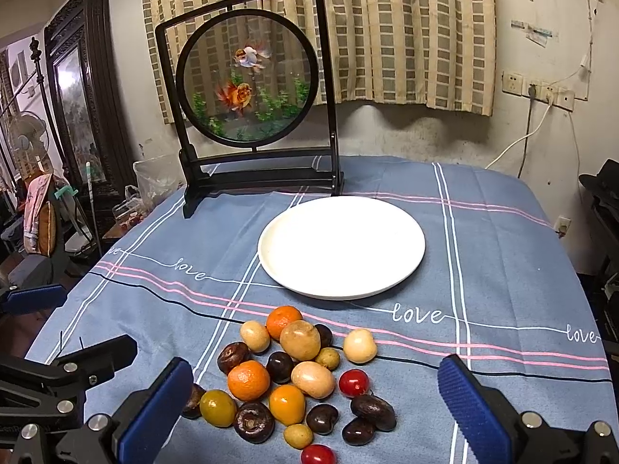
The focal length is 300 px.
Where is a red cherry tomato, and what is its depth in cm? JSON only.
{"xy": [319, 459], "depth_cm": 22.7}
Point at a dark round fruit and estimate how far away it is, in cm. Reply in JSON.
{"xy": [255, 423], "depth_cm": 26.3}
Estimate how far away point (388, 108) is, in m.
1.013
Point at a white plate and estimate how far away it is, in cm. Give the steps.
Position in the image: (329, 248)
Edges: (257, 248), (424, 248)
Size in the image = 424 − 257 = 167 px
True size ≈ 25.6 cm
Distance from the camera = focal length × true size ÷ size in the image = 300 × 25.6 ÷ 167 = 46.0 cm
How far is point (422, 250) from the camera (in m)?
0.408
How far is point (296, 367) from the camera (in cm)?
29.6
